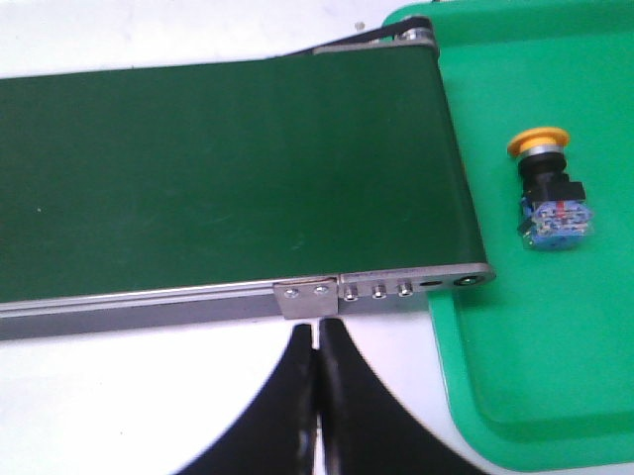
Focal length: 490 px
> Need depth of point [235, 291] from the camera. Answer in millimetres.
About 250 mm
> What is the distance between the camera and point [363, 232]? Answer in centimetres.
About 25.8 cm
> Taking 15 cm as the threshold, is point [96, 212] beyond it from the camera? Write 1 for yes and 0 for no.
1
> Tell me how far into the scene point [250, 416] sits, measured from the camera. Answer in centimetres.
About 7.5 cm
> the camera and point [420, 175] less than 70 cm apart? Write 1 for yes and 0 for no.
1
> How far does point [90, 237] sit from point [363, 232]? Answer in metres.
About 0.144 m
